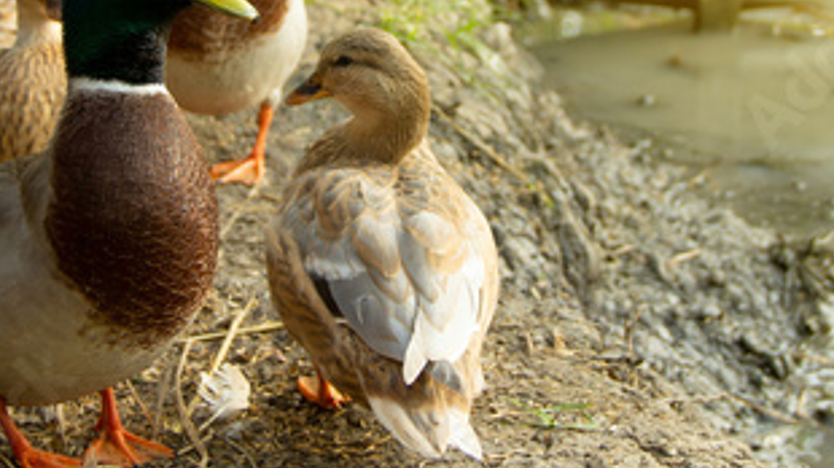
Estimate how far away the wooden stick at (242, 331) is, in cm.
318.2
